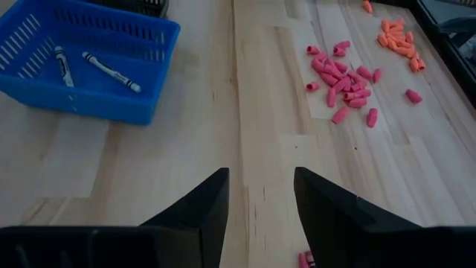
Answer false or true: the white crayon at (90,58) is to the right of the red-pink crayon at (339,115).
False
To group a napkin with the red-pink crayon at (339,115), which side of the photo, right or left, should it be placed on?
Right
